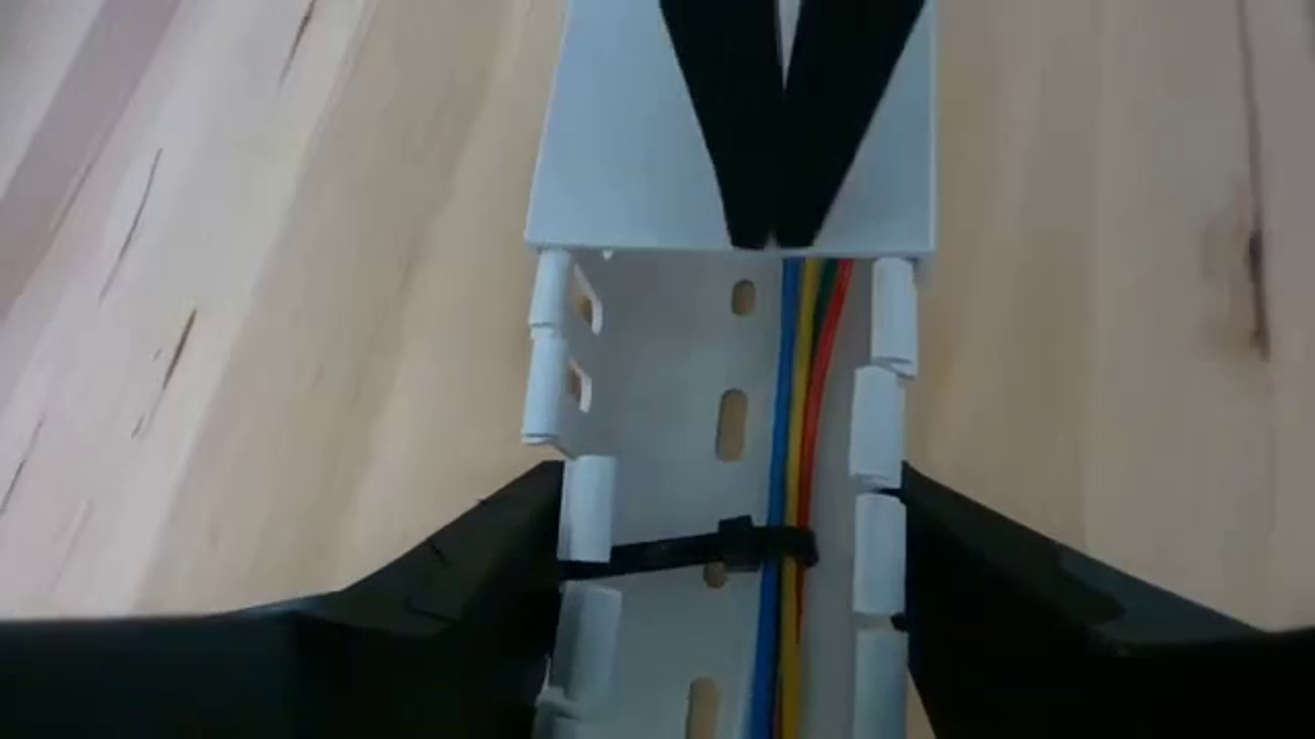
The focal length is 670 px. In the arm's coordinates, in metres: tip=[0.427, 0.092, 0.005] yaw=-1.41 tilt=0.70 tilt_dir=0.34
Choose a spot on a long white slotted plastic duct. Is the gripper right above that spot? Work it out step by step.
Long white slotted plastic duct: pixel (718, 411)
Going straight down, the gripper lands at: (727, 500)
Offset right in the image ≈ -0.001 m
Offset up in the image ≈ 0.016 m
Image right, in the arm's axes = (cos(yaw), sin(yaw)) = (cos(-1.41), sin(-1.41)) = (0.160, -0.987)
Image up, in the arm's axes = (-sin(yaw), cos(yaw)) = (0.987, 0.160)
Move = offset right × image right + offset up × image up = -0.001 × (0.160, -0.987) + 0.016 × (0.987, 0.160) = (0.016, 0.004) m
Target = tip + move = (0.427, 0.092) + (0.016, 0.004) = (0.443, 0.096) m
Distance to move = √(0.016² + 0.004²) = 0.016 m
Lined up (within 0.02 m)? 0.016 < 0.02, so yes
